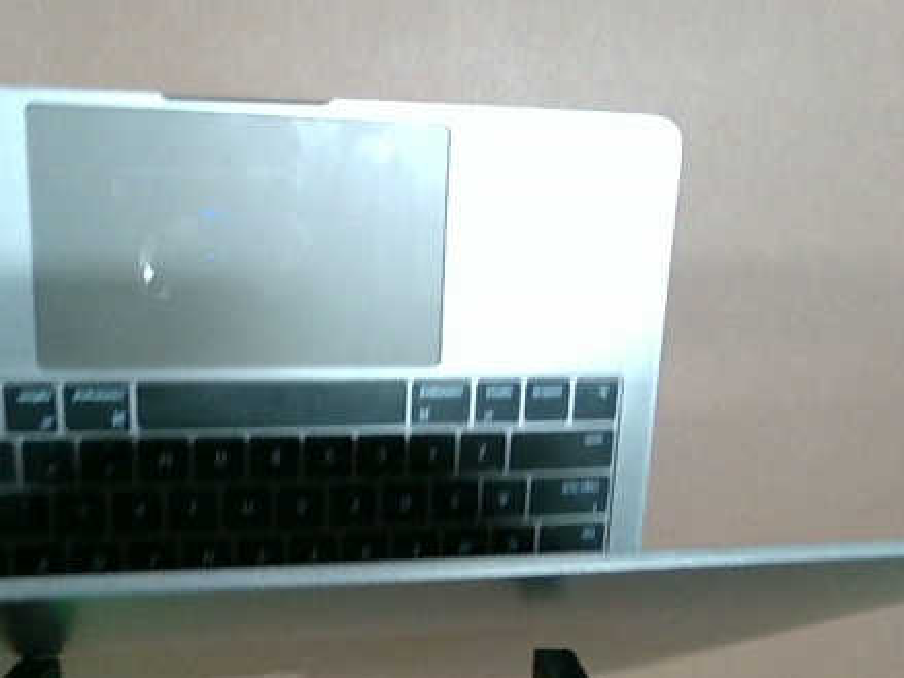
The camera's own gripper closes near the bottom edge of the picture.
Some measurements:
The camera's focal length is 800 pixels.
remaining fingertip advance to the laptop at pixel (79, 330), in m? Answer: About 0.100m, forward only.
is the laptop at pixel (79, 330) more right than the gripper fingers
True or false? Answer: false
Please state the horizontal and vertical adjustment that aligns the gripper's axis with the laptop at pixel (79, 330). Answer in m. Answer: Move the gripper 0.078m left and 0.066m up.
